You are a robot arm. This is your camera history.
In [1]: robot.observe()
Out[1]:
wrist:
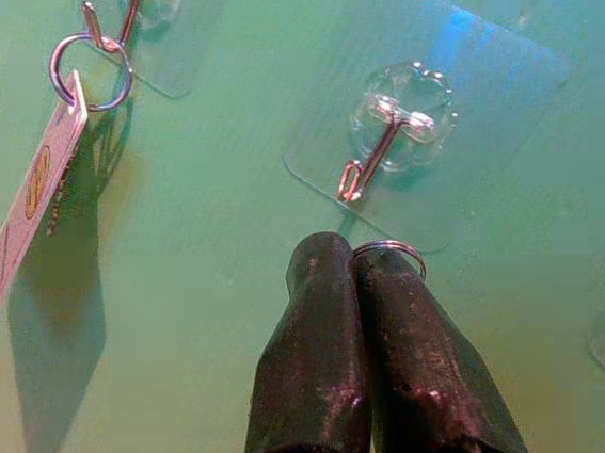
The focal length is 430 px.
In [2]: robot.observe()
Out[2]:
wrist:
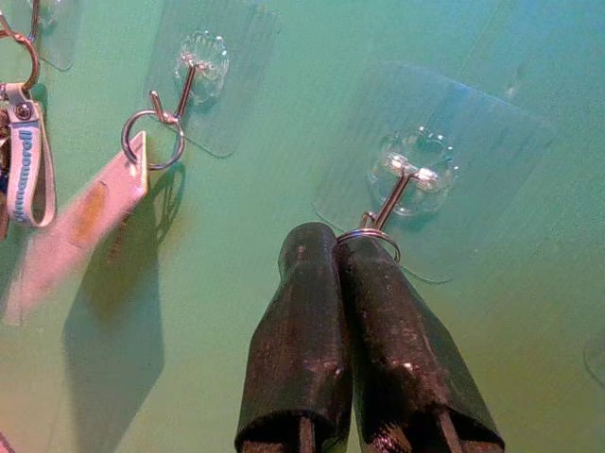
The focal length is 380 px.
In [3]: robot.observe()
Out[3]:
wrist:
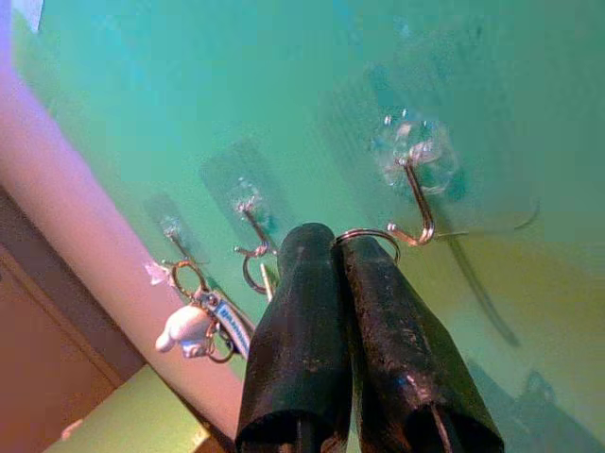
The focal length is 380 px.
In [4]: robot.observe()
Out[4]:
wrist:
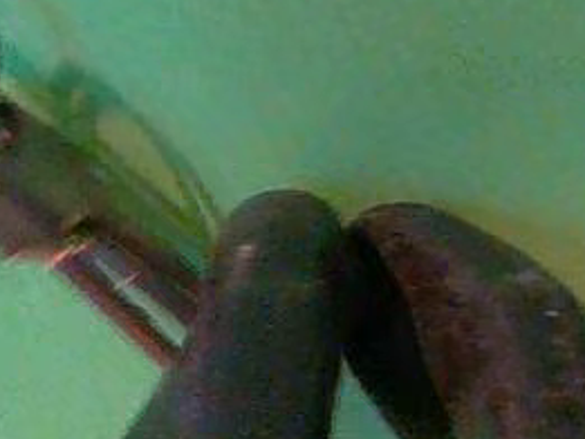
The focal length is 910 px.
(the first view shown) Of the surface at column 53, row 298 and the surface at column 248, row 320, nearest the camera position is the surface at column 248, row 320.
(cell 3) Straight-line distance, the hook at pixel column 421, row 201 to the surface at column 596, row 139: 4.1 cm.
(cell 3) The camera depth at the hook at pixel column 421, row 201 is 10.6 cm.
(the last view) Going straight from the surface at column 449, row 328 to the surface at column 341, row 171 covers 2.6 cm.
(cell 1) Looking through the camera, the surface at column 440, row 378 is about 5.9 cm away.
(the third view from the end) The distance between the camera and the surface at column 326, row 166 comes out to 13.7 cm.
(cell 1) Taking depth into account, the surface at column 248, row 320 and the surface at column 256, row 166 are 5.5 cm apart.
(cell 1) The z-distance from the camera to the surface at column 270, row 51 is 14.0 cm.
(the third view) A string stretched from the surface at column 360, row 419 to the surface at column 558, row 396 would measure 9.0 cm.
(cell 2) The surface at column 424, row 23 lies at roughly 11.2 cm from the camera.
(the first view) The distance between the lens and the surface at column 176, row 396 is 17.1 cm.
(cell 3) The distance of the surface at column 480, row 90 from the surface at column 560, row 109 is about 1.6 cm.
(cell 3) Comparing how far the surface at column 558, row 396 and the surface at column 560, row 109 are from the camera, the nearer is the surface at column 560, row 109.
